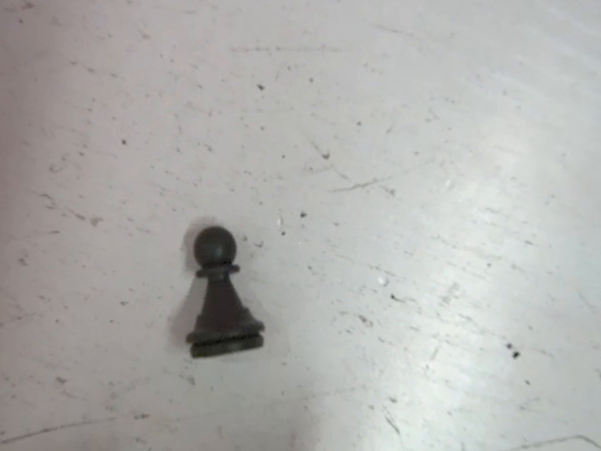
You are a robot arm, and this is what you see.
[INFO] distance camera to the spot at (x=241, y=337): 0.120 m
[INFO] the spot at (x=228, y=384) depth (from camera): 0.124 m
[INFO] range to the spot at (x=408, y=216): 0.126 m
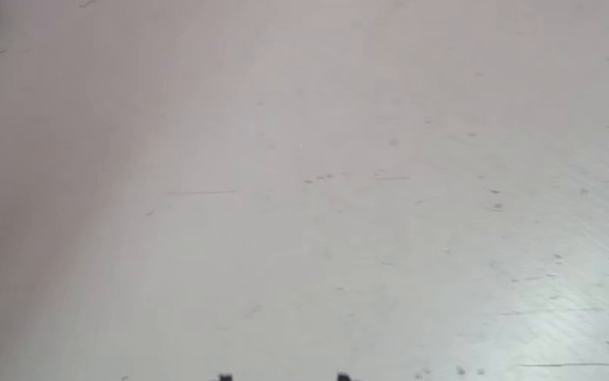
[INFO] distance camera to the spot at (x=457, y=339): 0.252 m
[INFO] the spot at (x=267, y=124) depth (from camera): 0.255 m
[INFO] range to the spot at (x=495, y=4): 0.268 m
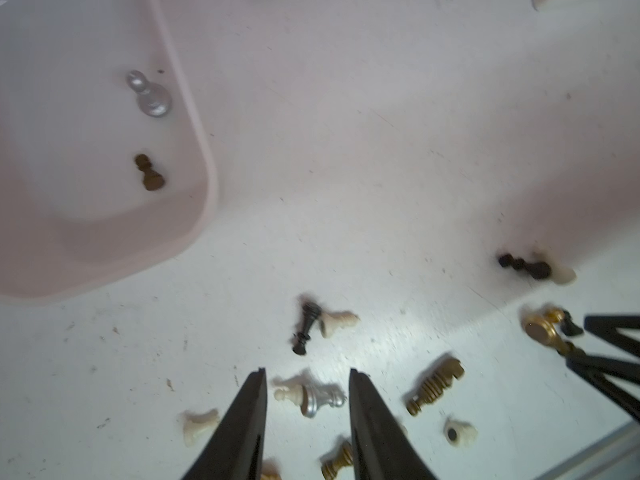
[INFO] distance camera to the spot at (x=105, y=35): 0.212 m
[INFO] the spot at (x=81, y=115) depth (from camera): 0.209 m
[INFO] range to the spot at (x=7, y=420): 0.203 m
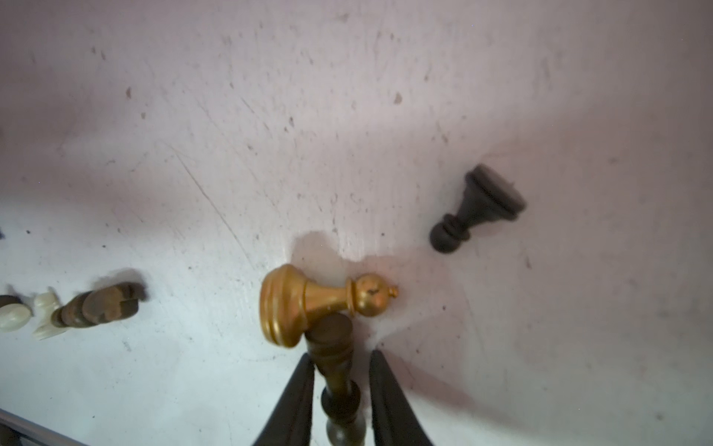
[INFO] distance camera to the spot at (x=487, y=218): 0.067 m
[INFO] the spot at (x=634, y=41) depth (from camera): 0.056 m
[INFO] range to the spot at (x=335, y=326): 0.087 m
